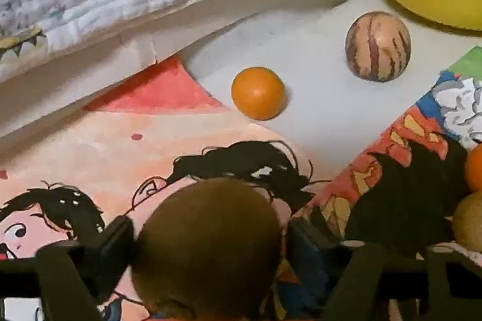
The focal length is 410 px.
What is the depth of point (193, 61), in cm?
31.3
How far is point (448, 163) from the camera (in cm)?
19.4
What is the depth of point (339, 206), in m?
0.190
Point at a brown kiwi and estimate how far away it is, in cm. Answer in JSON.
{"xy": [206, 248], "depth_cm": 13.0}
